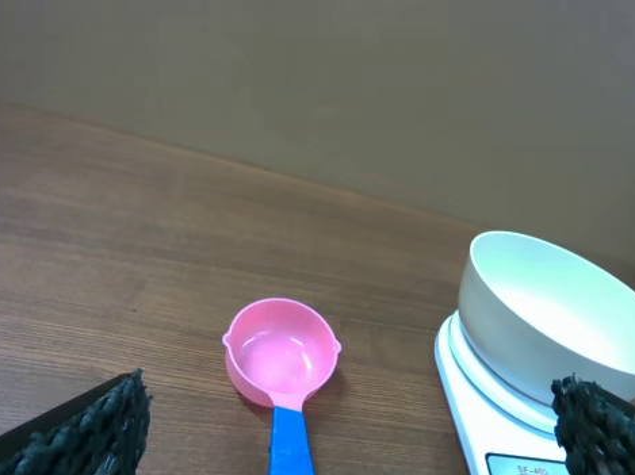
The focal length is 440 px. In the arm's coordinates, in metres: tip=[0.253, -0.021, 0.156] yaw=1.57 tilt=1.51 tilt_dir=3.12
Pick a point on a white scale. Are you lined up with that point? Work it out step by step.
White scale: pixel (513, 454)
Spot straight below the gripper: below the image
Error right in the image ≈ 0.151 m
Error up in the image ≈ 0.115 m
Image right, in the arm's axes = (cos(yaw), sin(yaw)) = (cos(1.57), sin(1.57)) = (0.001, 1.000)
Image up, in the arm's axes = (-sin(yaw), cos(yaw)) = (-1.000, 0.001)
Move = error right * image right + error up * image up = 0.151 * (0.001, 1.000) + 0.115 * (-1.000, 0.001) = (-0.115, 0.151) m
Goal = tip + move = (0.253, -0.021) + (-0.115, 0.151) = (0.138, 0.130) m
Distance to move = sqrt((-0.115)^2 + 0.151^2) = 0.190 m
Lined up (within 0.02 m)? 0.190 >= 0.02, so no
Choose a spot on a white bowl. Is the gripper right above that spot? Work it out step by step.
White bowl: pixel (558, 322)
Spot straight below the gripper: below the image
Error right in the image ≈ 0.229 m
Error up in the image ≈ 0.248 m
Image right, in the arm's axes = (cos(yaw), sin(yaw)) = (cos(1.57), sin(1.57)) = (0.001, 1.000)
Image up, in the arm's axes = (-sin(yaw), cos(yaw)) = (-1.000, 0.001)
Move = error right * image right + error up * image up = 0.229 * (0.001, 1.000) + 0.248 * (-1.000, 0.001) = (-0.248, 0.229) m
Goal = tip + move = (0.253, -0.021) + (-0.248, 0.229) = (0.005, 0.208) m
Distance to move = sqrt((-0.248)^2 + 0.229^2) = 0.338 m
Lined up (within 0.02 m)? 0.338 >= 0.02, so no
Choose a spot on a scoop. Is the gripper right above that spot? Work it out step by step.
Scoop: pixel (282, 344)
Spot straight below the gripper: below the image
Error right in the image ≈ -0.011 m
Error up in the image ≈ 0.179 m
Image right, in the arm's axes = (cos(yaw), sin(yaw)) = (cos(1.57), sin(1.57)) = (0.001, 1.000)
Image up, in the arm's axes = (-sin(yaw), cos(yaw)) = (-1.000, 0.001)
Move = error right * image right + error up * image up = -0.011 * (0.001, 1.000) + 0.179 * (-1.000, 0.001) = (-0.179, -0.011) m
Goal = tip + move = (0.253, -0.021) + (-0.179, -0.011) = (0.074, -0.032) m
Distance to move = sqrt((-0.179)^2 + (-0.011)^2) = 0.179 m
Lined up (within 0.02 m)? 0.179 >= 0.02, so no
